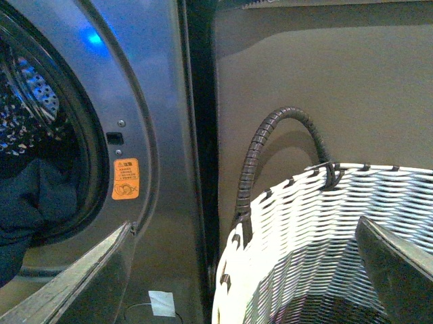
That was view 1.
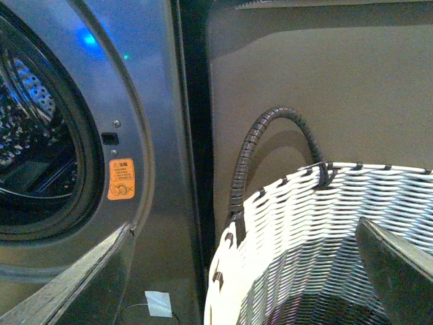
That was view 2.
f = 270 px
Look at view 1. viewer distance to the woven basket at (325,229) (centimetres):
34.9
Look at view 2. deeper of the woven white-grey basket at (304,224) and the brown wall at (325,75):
woven white-grey basket
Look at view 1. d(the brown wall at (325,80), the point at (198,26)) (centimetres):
13.9
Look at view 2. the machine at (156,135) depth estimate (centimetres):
30.1
